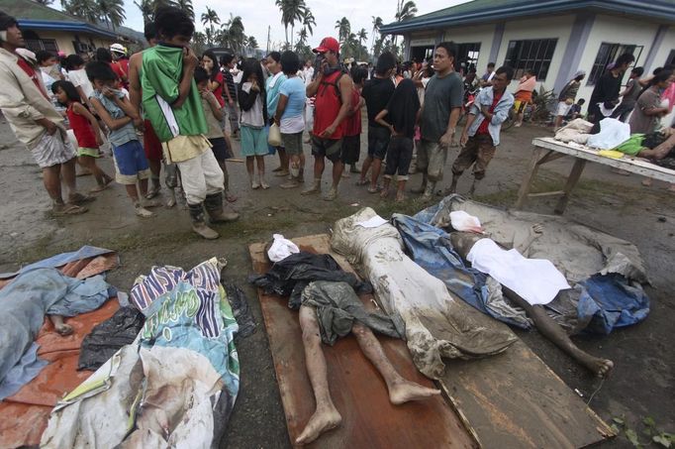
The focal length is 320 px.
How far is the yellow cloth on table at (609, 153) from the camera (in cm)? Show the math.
Edges: (598, 151), (623, 156)
Real size: about 25.7 cm
Apparent size = sqrt((623 - 598)^2 + (156 - 151)^2) = 25 px
Distance from the camera = focal length * real size / apparent size = 320 * 25.7 / 25 = 329.0 cm
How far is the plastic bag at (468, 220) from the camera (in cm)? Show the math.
Edges: (449, 219), (480, 223)
Real size: about 34.8 cm
Apparent size = sqrt((480 - 449)^2 + (223 - 219)^2) = 31 px
Distance from the camera = focal length * real size / apparent size = 320 * 34.8 / 31 = 359.2 cm
